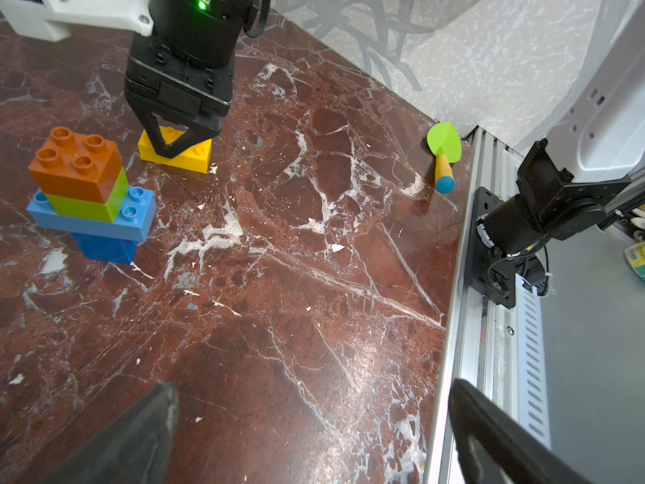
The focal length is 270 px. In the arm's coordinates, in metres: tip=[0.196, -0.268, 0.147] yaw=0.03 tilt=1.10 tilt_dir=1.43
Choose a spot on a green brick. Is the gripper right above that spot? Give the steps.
Green brick: at (70, 207)
Where the gripper would land: (253, 418)
Offset right in the picture ≈ -0.136 m
Offset up in the picture ≈ 0.098 m
Picture right, in the arm's axes = (cos(yaw), sin(yaw)) = (cos(0.03), sin(0.03)) = (1.000, 0.030)
Picture up, in the arm's axes = (-sin(yaw), cos(yaw)) = (-0.030, 1.000)
Move = offset right · picture right + offset up · picture up = -0.136 · (1.000, 0.030) + 0.098 · (-0.030, 1.000) = (-0.139, 0.094) m
Goal = tip + move = (0.196, -0.268) + (-0.139, 0.094) = (0.057, -0.174) m
Distance to move = √((-0.139)² + 0.094²) = 0.168 m
Lined up (within 0.02 m)? 0.168 ≥ 0.02, so no
